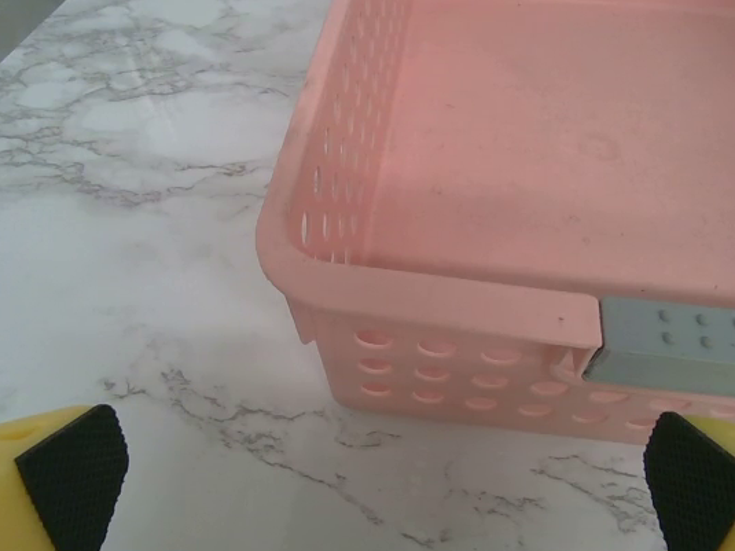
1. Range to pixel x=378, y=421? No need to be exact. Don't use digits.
seventeen centimetres
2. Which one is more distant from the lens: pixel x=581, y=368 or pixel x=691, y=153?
pixel x=691, y=153
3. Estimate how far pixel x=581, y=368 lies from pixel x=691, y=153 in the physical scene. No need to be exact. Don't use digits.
eighteen centimetres
